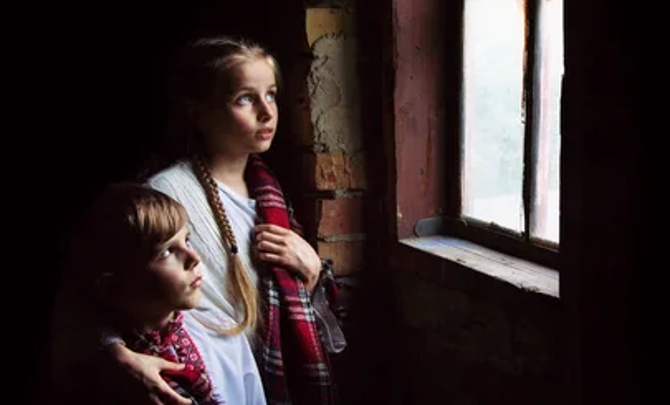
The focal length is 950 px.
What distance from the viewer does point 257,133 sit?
75.2 inches

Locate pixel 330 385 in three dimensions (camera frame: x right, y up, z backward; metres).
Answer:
(-0.01, -0.39, -2.03)

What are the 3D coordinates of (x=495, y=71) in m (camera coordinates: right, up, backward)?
(0.34, 0.28, -2.02)

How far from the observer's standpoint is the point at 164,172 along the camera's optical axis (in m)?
1.91

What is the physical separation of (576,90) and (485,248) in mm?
590

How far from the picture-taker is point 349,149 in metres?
2.22

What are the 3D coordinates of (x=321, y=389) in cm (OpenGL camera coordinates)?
(-3, -39, -201)

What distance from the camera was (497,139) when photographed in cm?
204

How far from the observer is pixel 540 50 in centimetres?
187

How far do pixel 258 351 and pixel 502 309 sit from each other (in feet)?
1.65

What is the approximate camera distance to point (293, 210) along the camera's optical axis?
2256mm

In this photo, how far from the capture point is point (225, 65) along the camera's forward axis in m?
1.88

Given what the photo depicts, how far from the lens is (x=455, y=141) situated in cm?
217

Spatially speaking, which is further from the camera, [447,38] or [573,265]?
[447,38]

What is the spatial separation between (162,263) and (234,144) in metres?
0.33

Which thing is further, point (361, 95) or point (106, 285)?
point (361, 95)

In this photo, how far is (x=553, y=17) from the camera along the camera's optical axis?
6.02 feet

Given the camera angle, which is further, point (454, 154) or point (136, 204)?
point (454, 154)

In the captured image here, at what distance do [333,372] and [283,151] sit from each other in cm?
55

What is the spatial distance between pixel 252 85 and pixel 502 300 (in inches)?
25.7

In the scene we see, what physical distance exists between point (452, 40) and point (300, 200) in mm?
521
